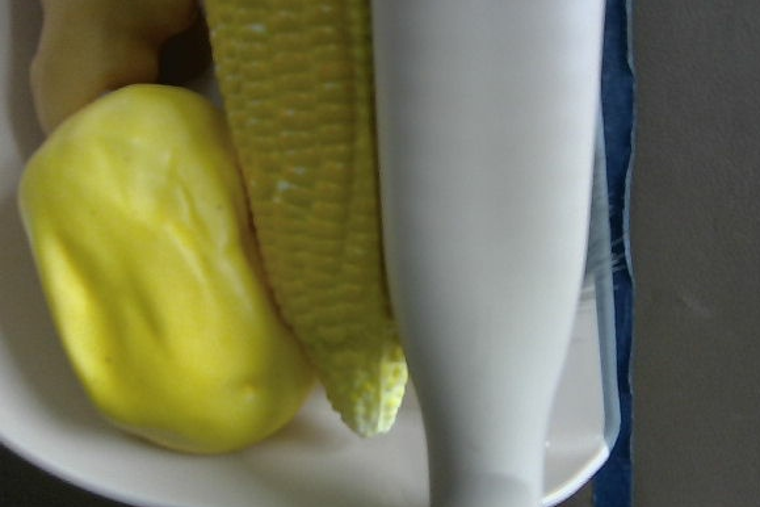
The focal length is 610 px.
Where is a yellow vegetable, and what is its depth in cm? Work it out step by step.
Pixel: (181, 350)
Edge pixels: (97, 100), (219, 451)
Span in the image = sqrt((219 - 97)^2 + (451 - 100)^2) = 372 px
Actual span ≈ 7.8 cm
Distance from the camera = focal length * actual span / span in the image = 610 * 7.8 / 372 = 12.8 cm
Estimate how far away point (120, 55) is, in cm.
14.7
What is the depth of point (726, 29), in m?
0.149
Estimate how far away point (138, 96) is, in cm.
12.5
